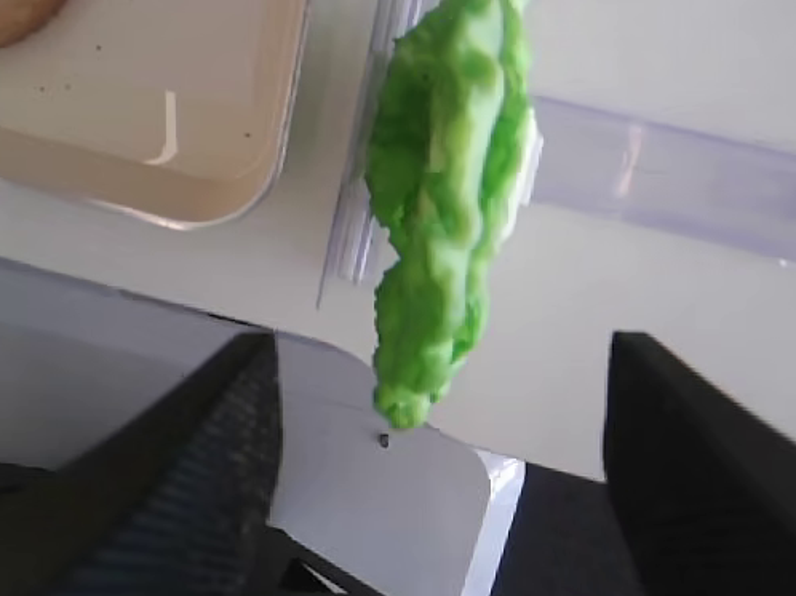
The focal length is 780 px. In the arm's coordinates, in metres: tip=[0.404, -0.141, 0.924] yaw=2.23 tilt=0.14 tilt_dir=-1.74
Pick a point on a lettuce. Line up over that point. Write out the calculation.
Lettuce: at (449, 211)
Going straight down, the gripper lands at: (449, 343)
Error right in the image ≈ 0.000 m
Error up in the image ≈ 0.024 m
Image right, in the arm's axes = (cos(yaw), sin(yaw)) = (cos(2.23), sin(2.23)) = (-0.612, 0.790)
Image up, in the arm's axes = (-sin(yaw), cos(yaw)) = (-0.790, -0.612)
Move = error right * image right + error up * image up = 0.000 * (-0.612, 0.790) + 0.024 * (-0.790, -0.612) = (-0.019, -0.015) m
Goal = tip + move = (0.404, -0.141) + (-0.019, -0.015) = (0.385, -0.156) m
Length of the move = sqrt((-0.019)^2 + (-0.015)^2) = 0.024 m
Lined up to begin with (within 0.02 m)? 0.024 >= 0.02, so no
